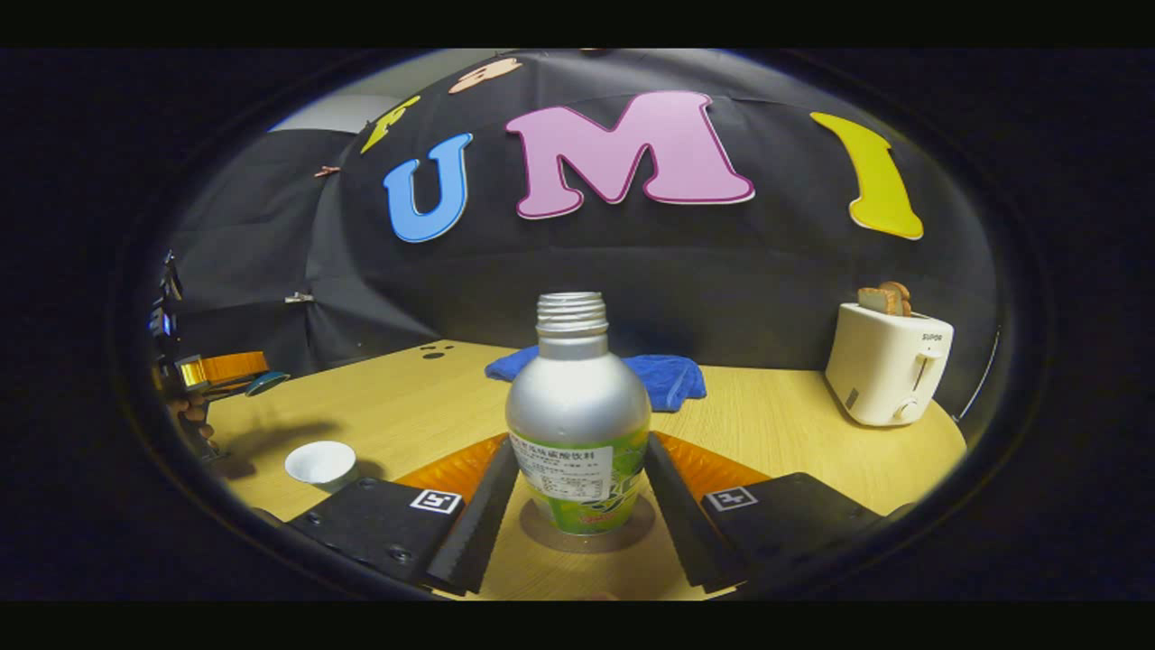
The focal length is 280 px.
What's the actual width across the silver bottle at pixel 579,400?
Options: 6.3cm | 3.5cm
6.3cm
What's the distance from my viewpoint to the blue cloth at pixel 671,373?
Options: 100.8cm | 21.4cm | 35.9cm | 60.2cm
35.9cm
